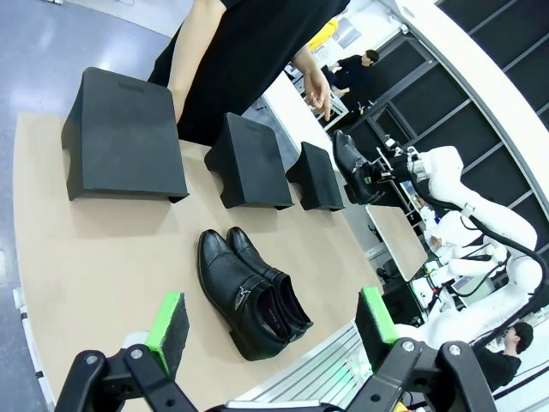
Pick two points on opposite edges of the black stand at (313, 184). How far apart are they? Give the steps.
True span ~ 23.6 cm
Opposite edges: (301, 145), (321, 208)
Apparent span = sqrt((321 - 301)**2 + (208 - 145)**2) = 66 px
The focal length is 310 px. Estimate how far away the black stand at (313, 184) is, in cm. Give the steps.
Depth = focal length * true span / apparent span = 310 * 23.6 / 66 = 110.8 cm
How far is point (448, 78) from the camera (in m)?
3.886
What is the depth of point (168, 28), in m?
2.848
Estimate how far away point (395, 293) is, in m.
1.993
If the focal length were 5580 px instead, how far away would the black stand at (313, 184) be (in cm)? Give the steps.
Depth = focal length * true span / apparent span = 5580 * 23.6 / 66 = 1995.3 cm
